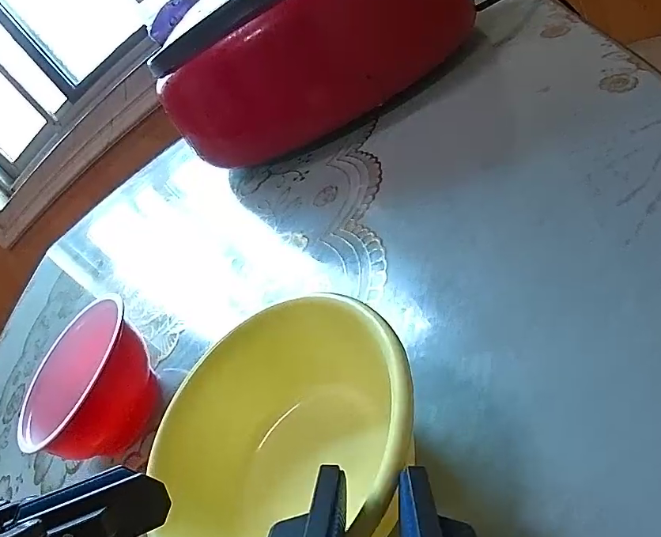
The estimated depth of the spot at pixel x=205, y=448 from the camera is 19.1 cm.
The direct distance between the spot at pixel x=35, y=231 and the spot at pixel x=156, y=231 works out to 149.6 cm.
The depth of the spot at pixel x=231, y=76 is 37.8 cm.
Relative to the camera, the spot at pixel x=129, y=183 sits at a depth of 79.2 cm.
The camera is separated from the spot at pixel x=602, y=437 by 13.2 cm.
Of the spot at pixel x=35, y=231 and the spot at pixel x=156, y=231, the lower depth value goes to the spot at pixel x=156, y=231.
